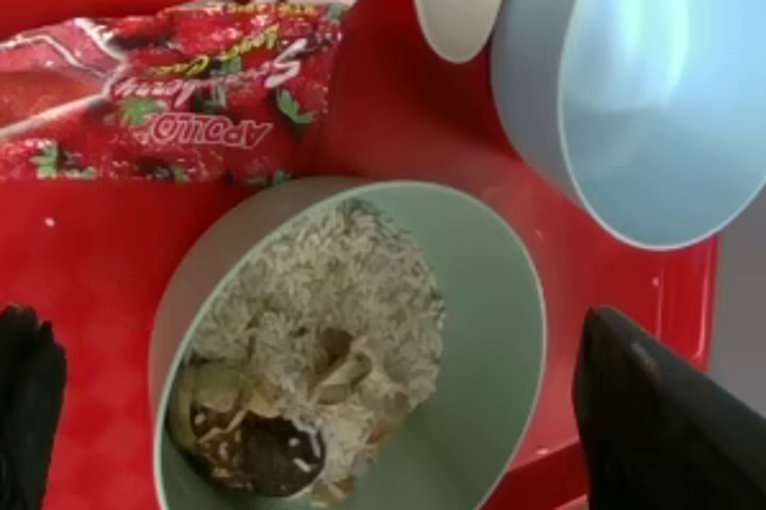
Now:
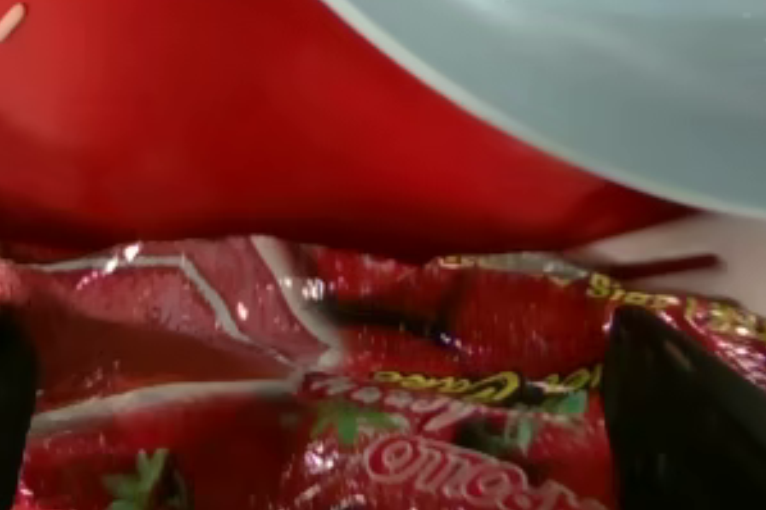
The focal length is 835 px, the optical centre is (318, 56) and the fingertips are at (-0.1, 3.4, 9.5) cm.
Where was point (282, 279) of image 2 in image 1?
[93, 34]
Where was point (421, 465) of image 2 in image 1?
[179, 129]
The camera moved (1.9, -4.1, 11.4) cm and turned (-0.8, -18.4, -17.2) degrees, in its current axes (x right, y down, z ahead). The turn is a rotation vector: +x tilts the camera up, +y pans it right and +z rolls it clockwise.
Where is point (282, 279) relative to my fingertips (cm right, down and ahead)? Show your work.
In image 1: (93, 34)
Lens distortion: small
Corrected for the turn = (93, 34) rotated by (0.8, 18.4, 17.2) degrees = (380, -1)
Disparity in y = -1 - 279 = -280 px
Pixels from centre = -1 - 56 = -57 px
Depth = (focal length * move down - pixels from centre * move ahead) / disparity = (835 * (-4.1) - (-57) * 11.4) / (-280) = (-3423.5 - (-649.8)) / (-280) = -2773.7 / (-280) = 9.9 cm
Right of the camera = (x - centre x) * depth / focal length = (282 - 318) * 9.9 / 835 = -0.4 cm
Down from the camera = (y - centre y) * depth / focal length = (279 - 56) * 9.9 / 835 = 2.6 cm
From the fingertips = (right, down, depth) - fingertips = (-0.4, 2.6, 9.9) - (-0.1, 3.4, 9.5) = (-0.3, -0.8, 0.4) cm
Between the fingers? maybe
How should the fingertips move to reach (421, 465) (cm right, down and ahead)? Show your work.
In image 1: (179, 129)
Lens distortion: small
Corrected for the turn = (179, 129) rotated by (0.8, 18.4, 17.2) degrees = (432, 113)
Disparity in y = 113 - 465 = -352 px
Pixels from centre = 113 - 56 = 57 px
Depth = (focal length * move down - pixels from centre * move ahead) / disparity = (835 * (-4.1) - 57 * 11.4) / (-352) = (-3423.5 - 649.8) / (-352) = -4073.3 / (-352) = 11.6 cm
Right of the camera = (x - centre x) * depth / focal length = (421 - 318) * 11.6 / 835 = 1.4 cm
Down from the camera = (y - centre y) * depth / focal length = (465 - 56) * 11.6 / 835 = 5.7 cm
From the fingertips = (right, down, depth) - fingertips = (1.4, 5.7, 11.6) - (-0.1, 3.4, 9.5) = (1.5, 2.3, 2.1) cm
Between the fingers? no
